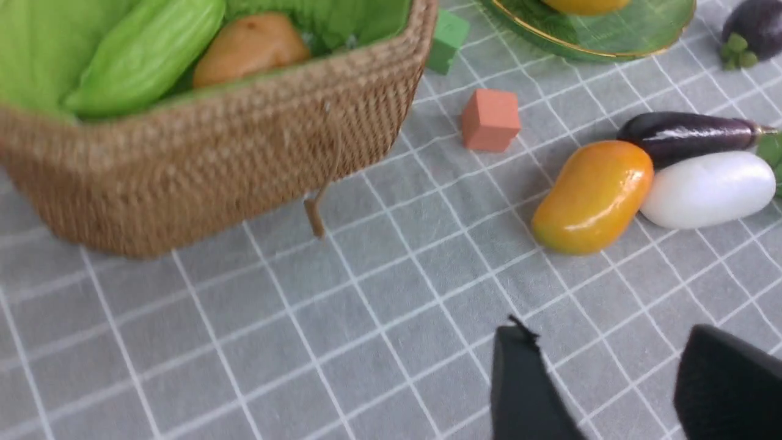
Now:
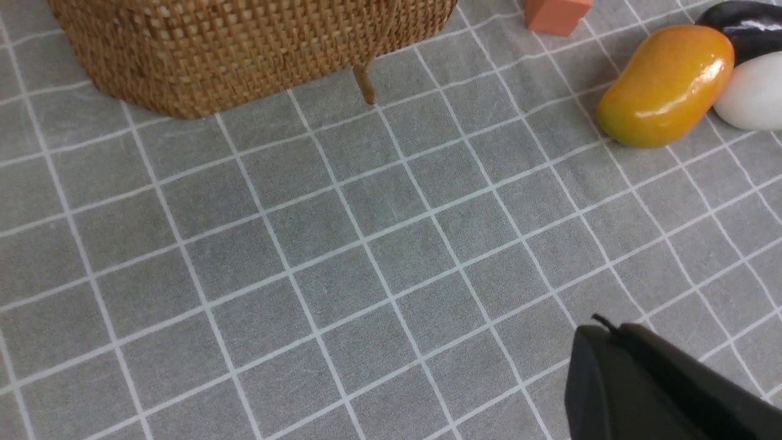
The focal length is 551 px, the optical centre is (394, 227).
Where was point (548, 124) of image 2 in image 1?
[489, 236]
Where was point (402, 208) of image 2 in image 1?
[353, 327]
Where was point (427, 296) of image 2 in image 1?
[379, 417]
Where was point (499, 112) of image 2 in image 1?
[443, 228]
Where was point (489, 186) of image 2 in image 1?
[436, 299]
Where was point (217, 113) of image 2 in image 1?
[173, 251]
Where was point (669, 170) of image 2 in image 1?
[602, 271]
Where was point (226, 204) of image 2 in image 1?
[182, 338]
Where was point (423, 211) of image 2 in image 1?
[374, 328]
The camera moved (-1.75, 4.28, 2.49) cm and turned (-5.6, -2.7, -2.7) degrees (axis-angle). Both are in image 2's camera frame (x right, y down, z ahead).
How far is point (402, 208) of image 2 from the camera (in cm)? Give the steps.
Same point in image 1: (353, 327)
Lens distortion: small
Corrected for the turn = (353, 327) rotated by (5.6, 2.7, 2.7) degrees = (376, 271)
Shift in y = 271 - 208 = 63 px
Pixels from centre = 271 - 227 = 44 px
Depth = (focal length * move down - pixels from centre * move ahead) / shift = (551 * 4.28 - 44 * 2.49) / 63 = (2358.28 - 109.56) / 63 = 2248.72 / 63 = 35.7 cm
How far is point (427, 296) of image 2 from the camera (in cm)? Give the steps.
Same point in image 1: (379, 417)
Lens distortion: small
Corrected for the turn = (379, 417) rotated by (5.6, 2.7, 2.7) degrees = (398, 358)
Shift in y = 358 - 296 = 62 px
Pixels from centre = 358 - 227 = 131 px
Depth = (focal length * move down - pixels from centre * move ahead) / shift = (551 * 4.28 - 131 * 2.49) / 62 = (2358.28 - 326.19) / 62 = 2032.09 / 62 = 32.8 cm
